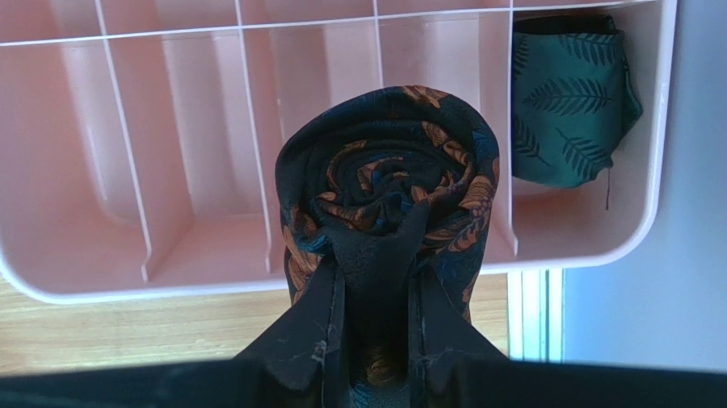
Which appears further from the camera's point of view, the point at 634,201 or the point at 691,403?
the point at 634,201

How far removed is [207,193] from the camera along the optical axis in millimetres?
321

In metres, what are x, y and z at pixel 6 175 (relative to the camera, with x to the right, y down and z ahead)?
(-0.167, -0.013, 0.248)

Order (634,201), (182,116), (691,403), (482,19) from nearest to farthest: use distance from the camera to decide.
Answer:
(691,403) → (634,201) → (482,19) → (182,116)

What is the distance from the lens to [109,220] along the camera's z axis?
32.1cm

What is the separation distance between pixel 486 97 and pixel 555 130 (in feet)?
0.170

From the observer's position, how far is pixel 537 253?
0.253 meters

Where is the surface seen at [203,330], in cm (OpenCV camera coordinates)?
(-10.6, 8.5, 34.9)

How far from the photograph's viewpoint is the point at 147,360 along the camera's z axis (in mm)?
356

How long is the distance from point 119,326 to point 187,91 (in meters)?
0.164

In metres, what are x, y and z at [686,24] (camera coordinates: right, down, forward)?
(0.136, -0.076, 0.213)

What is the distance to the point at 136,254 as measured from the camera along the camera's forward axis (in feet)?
0.938

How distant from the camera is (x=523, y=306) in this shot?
0.343 m

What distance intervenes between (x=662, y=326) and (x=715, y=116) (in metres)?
0.108

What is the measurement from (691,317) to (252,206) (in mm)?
241

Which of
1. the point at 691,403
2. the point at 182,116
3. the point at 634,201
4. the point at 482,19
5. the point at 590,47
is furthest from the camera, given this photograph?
the point at 182,116

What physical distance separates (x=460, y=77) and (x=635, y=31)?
0.311ft

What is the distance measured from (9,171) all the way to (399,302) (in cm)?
22.2

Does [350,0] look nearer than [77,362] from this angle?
Yes

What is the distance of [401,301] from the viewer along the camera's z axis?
0.394 feet

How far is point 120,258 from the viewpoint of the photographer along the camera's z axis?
0.280 meters

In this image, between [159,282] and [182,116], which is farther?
[182,116]

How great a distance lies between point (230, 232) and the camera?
1.003ft
